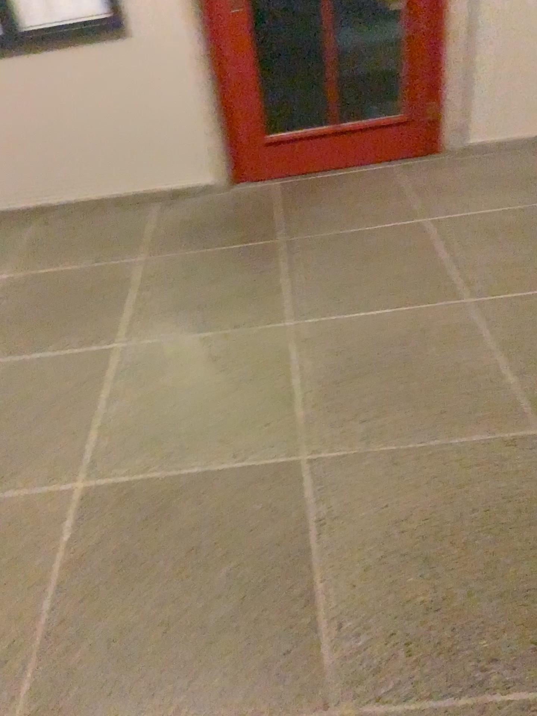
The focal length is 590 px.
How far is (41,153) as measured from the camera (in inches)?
127

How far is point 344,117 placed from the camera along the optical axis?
322 centimetres

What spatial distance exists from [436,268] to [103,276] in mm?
1503

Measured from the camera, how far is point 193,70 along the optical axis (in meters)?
3.03

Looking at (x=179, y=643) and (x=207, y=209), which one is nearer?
(x=179, y=643)

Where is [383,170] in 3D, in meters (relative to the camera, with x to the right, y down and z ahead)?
(0.64, -1.00, 3.29)

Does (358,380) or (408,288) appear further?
(408,288)

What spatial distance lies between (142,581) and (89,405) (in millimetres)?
748

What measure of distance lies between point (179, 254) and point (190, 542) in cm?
162

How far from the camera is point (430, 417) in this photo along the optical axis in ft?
5.93

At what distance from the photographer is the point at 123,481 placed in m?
1.77

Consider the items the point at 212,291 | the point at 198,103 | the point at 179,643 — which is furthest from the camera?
the point at 198,103

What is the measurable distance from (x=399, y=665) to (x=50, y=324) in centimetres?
190

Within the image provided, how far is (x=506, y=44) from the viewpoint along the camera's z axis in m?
2.95

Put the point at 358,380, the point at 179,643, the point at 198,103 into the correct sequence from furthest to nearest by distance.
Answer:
the point at 198,103
the point at 358,380
the point at 179,643

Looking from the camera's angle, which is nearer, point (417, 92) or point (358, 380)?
point (358, 380)

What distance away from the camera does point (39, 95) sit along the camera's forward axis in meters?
3.04

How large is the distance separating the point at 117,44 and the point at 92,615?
8.65ft

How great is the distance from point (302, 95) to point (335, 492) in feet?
7.57

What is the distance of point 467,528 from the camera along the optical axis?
1.50 metres

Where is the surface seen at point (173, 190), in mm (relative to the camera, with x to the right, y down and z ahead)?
(-538, -918, 3396)

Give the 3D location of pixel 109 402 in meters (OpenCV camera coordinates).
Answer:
(-0.55, 0.18, 2.06)

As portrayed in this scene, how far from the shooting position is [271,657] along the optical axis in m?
1.31
